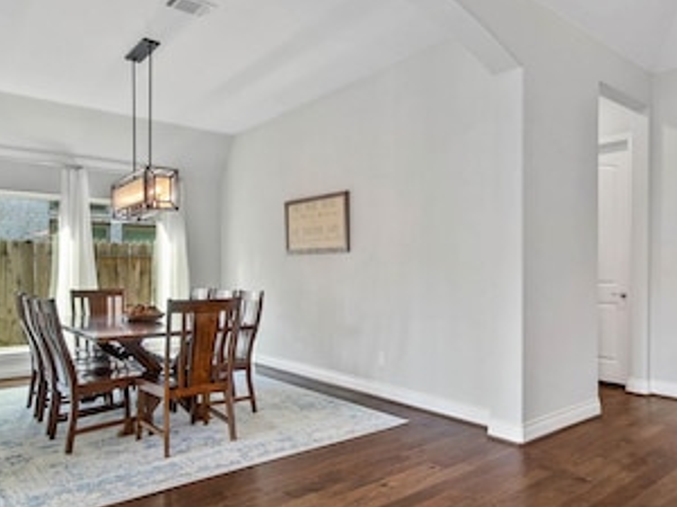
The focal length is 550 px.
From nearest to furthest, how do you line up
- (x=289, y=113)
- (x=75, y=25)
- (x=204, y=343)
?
(x=204, y=343) → (x=75, y=25) → (x=289, y=113)

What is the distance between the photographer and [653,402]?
13.3 ft

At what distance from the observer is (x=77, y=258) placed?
6873 millimetres

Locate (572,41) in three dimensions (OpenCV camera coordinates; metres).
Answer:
(1.65, -1.48, 3.71)

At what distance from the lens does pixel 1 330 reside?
664 cm

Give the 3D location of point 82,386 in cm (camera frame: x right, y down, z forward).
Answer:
(-153, 84, 371)

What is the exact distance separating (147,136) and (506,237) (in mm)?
4878

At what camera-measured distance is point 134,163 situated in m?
7.00

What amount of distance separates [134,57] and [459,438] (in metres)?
3.99

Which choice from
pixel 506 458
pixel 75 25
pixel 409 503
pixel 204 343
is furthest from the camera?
pixel 75 25

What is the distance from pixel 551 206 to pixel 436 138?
3.84 feet

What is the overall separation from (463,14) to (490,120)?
0.96 m

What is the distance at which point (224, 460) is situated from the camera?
131 inches

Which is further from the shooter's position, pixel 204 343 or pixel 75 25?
pixel 75 25

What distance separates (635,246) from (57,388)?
4498 mm

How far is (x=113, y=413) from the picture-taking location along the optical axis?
449 centimetres

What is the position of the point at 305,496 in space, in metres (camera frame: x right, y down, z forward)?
(-0.13, 1.20, 2.74)

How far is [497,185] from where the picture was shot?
3.68 m

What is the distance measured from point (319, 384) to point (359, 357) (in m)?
0.57

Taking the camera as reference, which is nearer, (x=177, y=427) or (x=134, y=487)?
(x=134, y=487)

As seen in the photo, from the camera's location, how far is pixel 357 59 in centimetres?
474

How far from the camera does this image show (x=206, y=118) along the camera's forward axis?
6668 mm

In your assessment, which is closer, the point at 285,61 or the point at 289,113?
the point at 285,61
